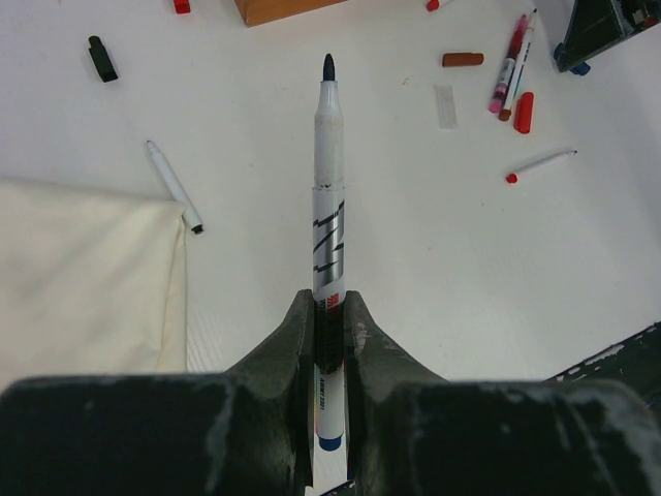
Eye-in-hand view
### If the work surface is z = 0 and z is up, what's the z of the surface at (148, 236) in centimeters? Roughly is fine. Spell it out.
Two centimetres.

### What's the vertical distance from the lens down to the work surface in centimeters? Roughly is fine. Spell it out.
Thirty-three centimetres.

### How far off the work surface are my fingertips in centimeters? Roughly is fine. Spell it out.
Eighteen centimetres.

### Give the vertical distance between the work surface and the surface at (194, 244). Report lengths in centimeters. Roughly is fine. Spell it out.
Zero centimetres.

